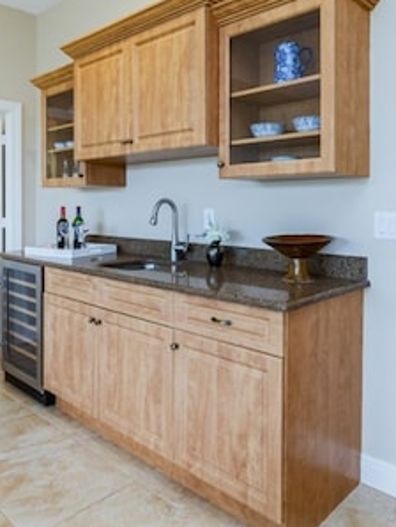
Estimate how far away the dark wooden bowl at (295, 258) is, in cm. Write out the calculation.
Edges: (262, 239), (331, 239)
Physical span ≈ 29.2 cm
Span in pixels = 331 - 262 = 69 px
Focal length ≈ 490 px
Depth = focal length * physical span / span in pixels = 490 * 29.2 / 69 = 207.4 cm
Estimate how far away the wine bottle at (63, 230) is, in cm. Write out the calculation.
Edges: (62, 206), (62, 248)
Physical span ≈ 30.0 cm
Span in pixels = 248 - 206 = 42 px
Depth = focal length * physical span / span in pixels = 490 * 30.0 / 42 = 350.0 cm
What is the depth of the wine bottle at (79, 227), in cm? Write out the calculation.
Edges: (78, 205), (78, 248)
Physical span ≈ 29.6 cm
Span in pixels = 248 - 205 = 43 px
Depth = focal length * physical span / span in pixels = 490 * 29.6 / 43 = 337.3 cm
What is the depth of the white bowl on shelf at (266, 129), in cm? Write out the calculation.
Edges: (250, 130), (283, 127)
Physical span ≈ 15.6 cm
Span in pixels = sqrt((283 - 250)^2 + (130 - 127)^2) = 33 px
Depth = focal length * physical span / span in pixels = 490 * 15.6 / 33 = 231.6 cm
